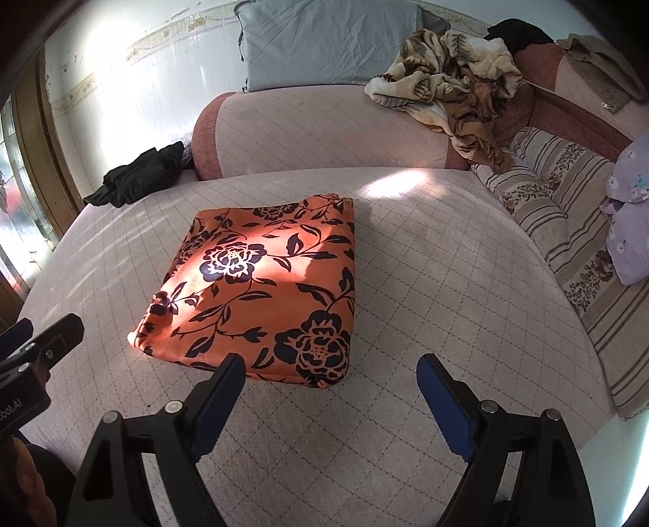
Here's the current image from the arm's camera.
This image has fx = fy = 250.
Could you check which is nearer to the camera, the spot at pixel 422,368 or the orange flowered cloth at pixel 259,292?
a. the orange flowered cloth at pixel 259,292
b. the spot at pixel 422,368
b.
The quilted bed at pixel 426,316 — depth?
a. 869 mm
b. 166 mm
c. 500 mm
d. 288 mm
d.
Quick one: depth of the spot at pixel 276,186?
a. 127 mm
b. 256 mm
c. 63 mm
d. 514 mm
d.
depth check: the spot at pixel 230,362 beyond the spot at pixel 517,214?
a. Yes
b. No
b.
